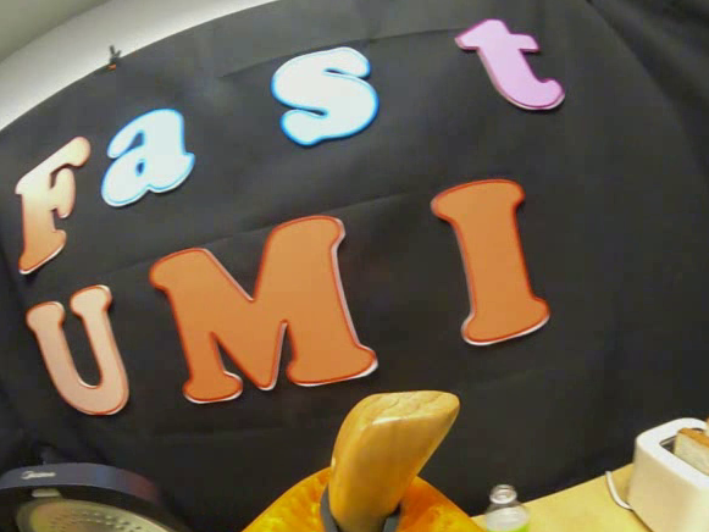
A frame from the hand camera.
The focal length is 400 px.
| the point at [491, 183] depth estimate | 65.5 cm |
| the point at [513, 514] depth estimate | 38.7 cm |
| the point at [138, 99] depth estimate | 73.4 cm |
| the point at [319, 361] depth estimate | 65.2 cm |
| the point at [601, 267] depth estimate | 62.7 cm |
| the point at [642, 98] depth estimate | 63.9 cm |
